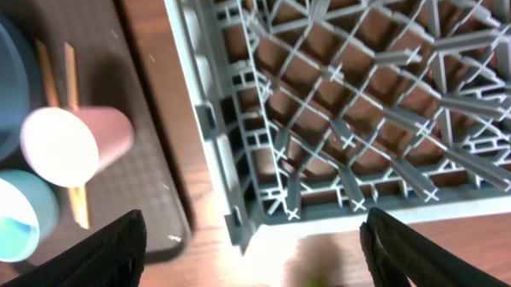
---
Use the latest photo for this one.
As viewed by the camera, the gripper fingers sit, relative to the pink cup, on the right.
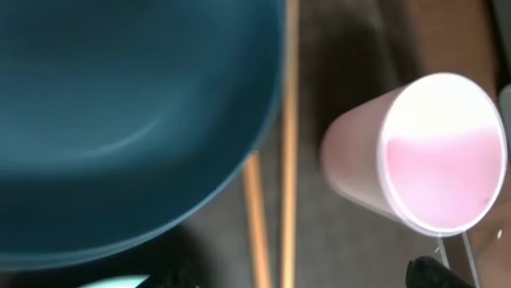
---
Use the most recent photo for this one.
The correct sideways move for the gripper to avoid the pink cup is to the left.
